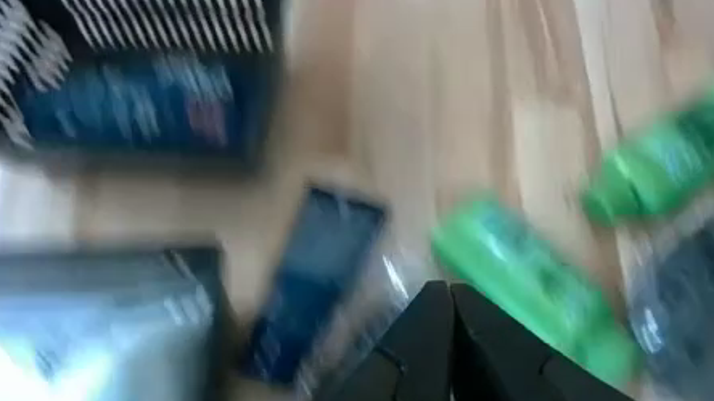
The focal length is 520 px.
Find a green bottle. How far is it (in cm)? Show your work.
Position in the image: (661, 166)
Opposite edges: (652, 123), (696, 194)
Apparent size = √((696 − 652)² + (194 − 123)²) = 84 px
Real size ≈ 3.9 cm
Distance from the camera = focal length × real size / apparent size = 520 × 3.9 / 84 = 24.1 cm
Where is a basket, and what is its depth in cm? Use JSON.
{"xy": [90, 57], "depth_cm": 30.1}
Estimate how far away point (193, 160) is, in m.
0.240
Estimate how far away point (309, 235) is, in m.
0.248
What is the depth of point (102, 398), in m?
0.154
